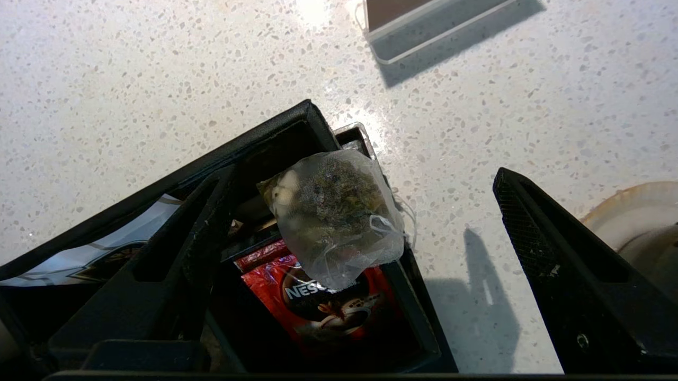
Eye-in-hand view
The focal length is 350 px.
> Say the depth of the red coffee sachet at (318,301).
6.8in.
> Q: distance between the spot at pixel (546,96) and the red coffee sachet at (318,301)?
7.3in.
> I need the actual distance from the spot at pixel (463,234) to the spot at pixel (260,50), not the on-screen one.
7.1in.
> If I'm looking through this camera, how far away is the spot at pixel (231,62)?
9.2in.
